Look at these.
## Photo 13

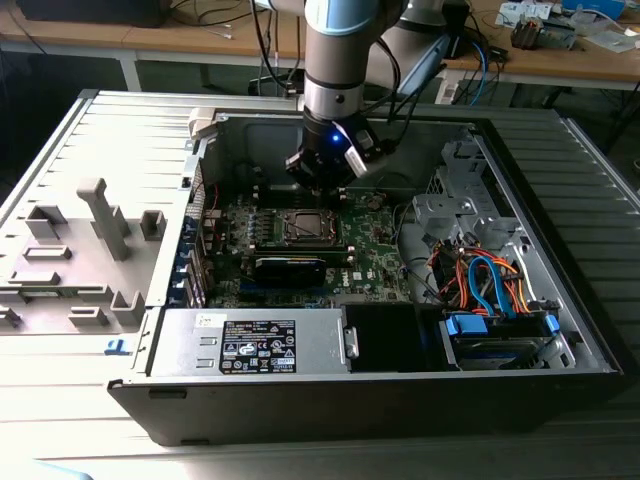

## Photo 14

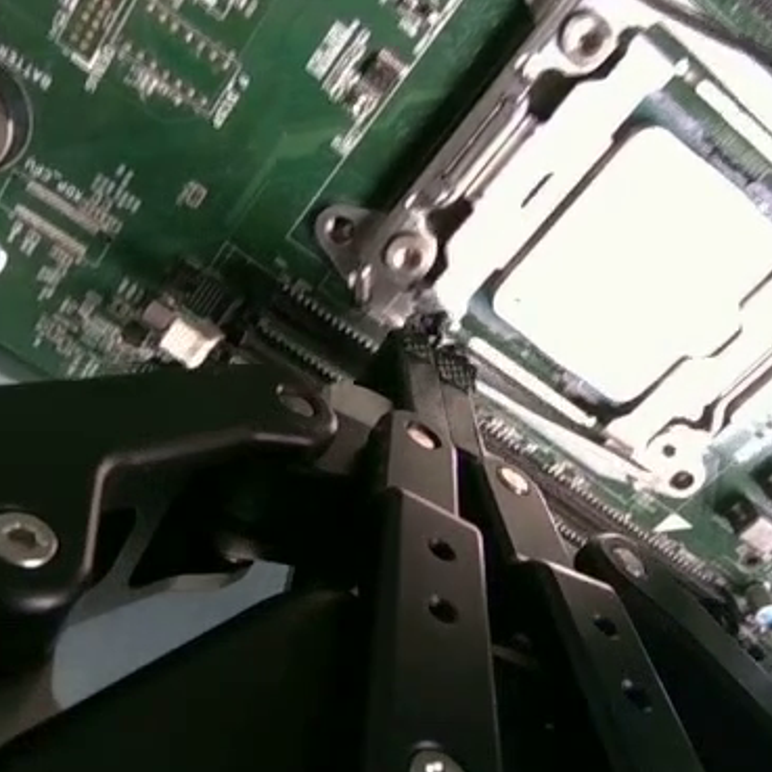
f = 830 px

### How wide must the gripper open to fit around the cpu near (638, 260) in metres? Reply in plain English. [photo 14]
It measures about 0.043 m.

